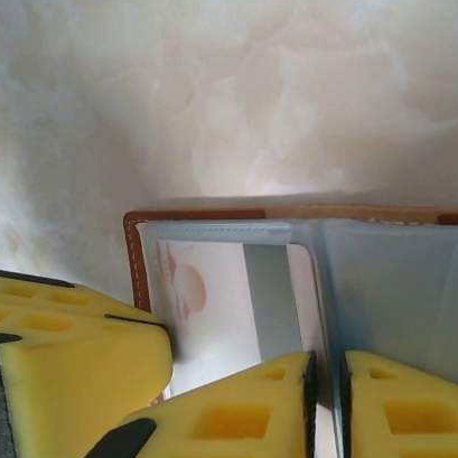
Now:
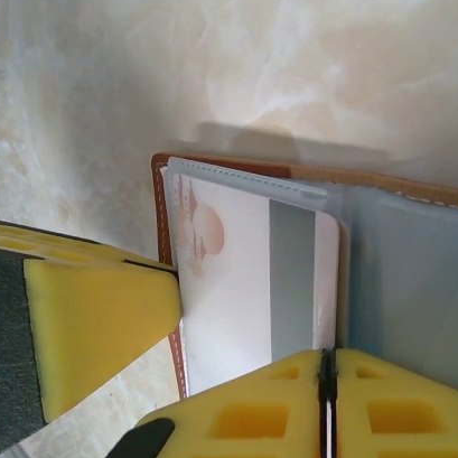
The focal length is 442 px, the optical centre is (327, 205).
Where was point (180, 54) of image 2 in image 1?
[163, 117]
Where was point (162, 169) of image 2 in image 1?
[139, 227]
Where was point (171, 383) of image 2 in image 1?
hidden
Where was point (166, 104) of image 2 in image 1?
[143, 163]
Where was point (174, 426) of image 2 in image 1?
on the gripper
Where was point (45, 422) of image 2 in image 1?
out of view
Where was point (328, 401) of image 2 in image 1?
on the gripper
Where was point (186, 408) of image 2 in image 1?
on the gripper
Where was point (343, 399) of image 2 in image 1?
on the gripper
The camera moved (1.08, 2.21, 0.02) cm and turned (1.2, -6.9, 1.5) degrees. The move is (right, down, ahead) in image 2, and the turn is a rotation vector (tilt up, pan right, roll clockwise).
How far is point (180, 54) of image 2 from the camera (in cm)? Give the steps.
Same point in image 1: (163, 117)
Lens distortion: small
Corrected for the turn = (163, 117) rotated by (-1.2, 6.9, -1.5) degrees = (220, 133)
Disparity in y = 133 - 54 = 79 px
Pixels from centre = 133 - 205 = -72 px
Depth = (focal length × move down - pixels from centre × move ahead) / disparity = (442 × 2.21 - (-72) × 0.02) / 79 = (976.82 - (-1.44)) / 79 = 978.26 / 79 = 12.4 cm
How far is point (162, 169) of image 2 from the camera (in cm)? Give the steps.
Same point in image 1: (139, 227)
Lens distortion: small
Corrected for the turn = (139, 227) rotated by (-1.2, 6.9, -1.5) degrees = (200, 239)
Disparity in y = 239 - 169 = 70 px
Pixels from centre = 239 - 205 = 34 px
Depth = (focal length × move down - pixels from centre × move ahead) / disparity = (442 × 2.21 - 34 × 0.02) / 70 = (976.82 - 0.68) / 70 = 976.14 / 70 = 13.9 cm
